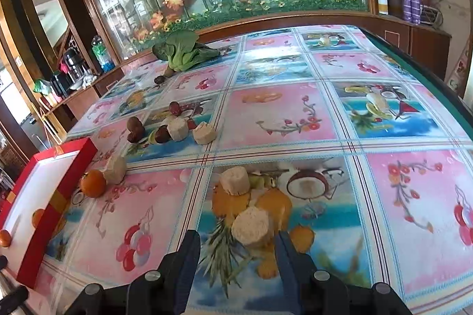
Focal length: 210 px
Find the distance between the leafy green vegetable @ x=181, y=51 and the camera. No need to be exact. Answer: Approximately 16 inches.
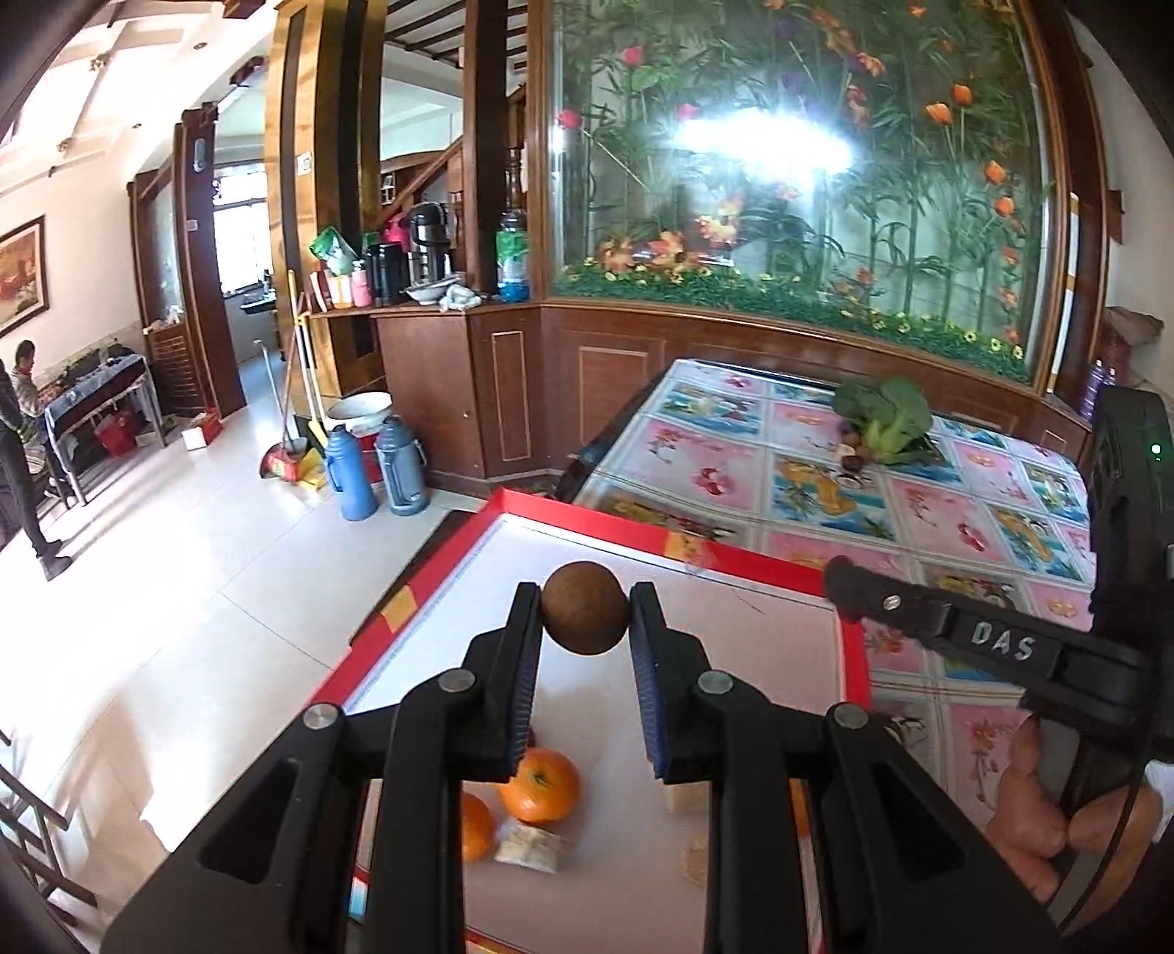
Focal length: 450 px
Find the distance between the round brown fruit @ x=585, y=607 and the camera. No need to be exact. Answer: Approximately 4 inches.
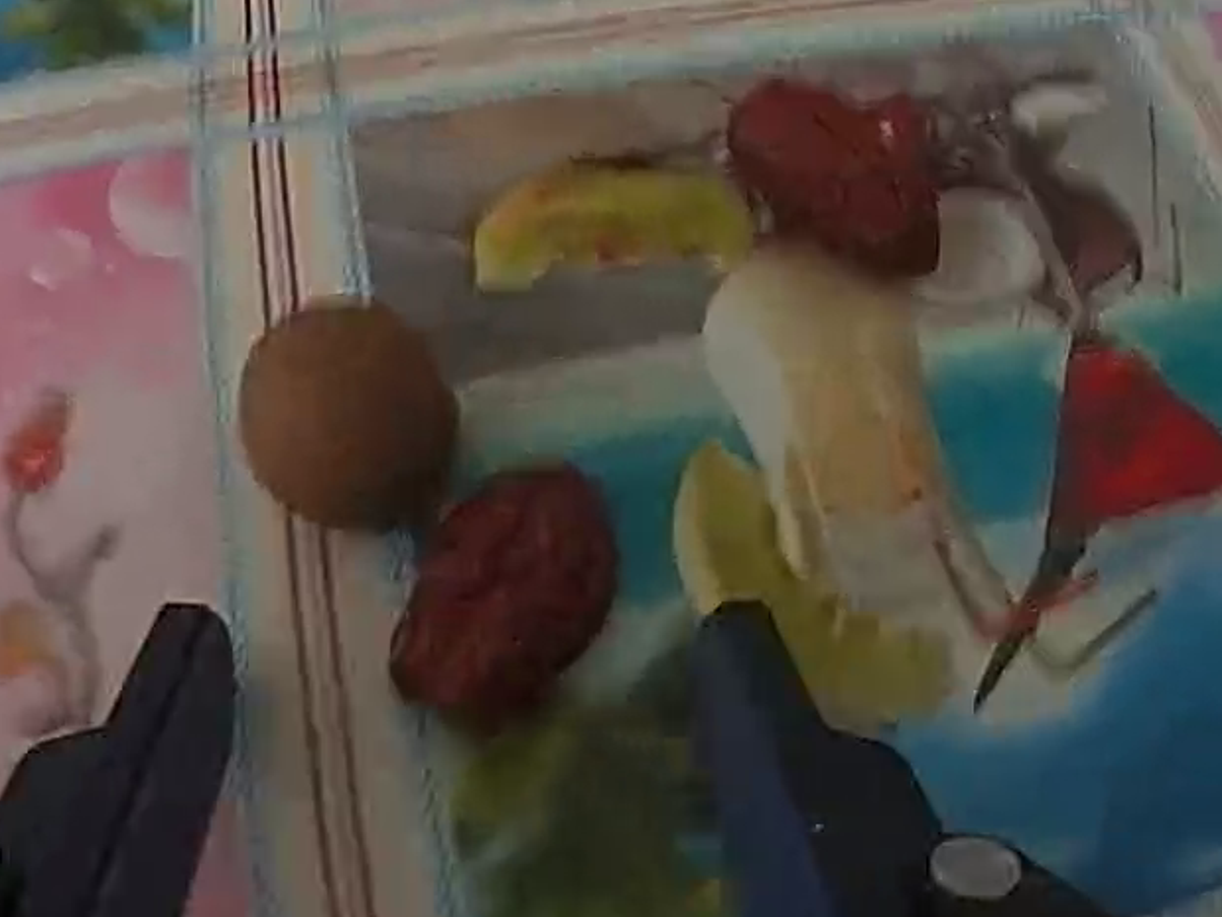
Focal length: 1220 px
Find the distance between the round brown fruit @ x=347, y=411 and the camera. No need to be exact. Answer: Approximately 5 inches.
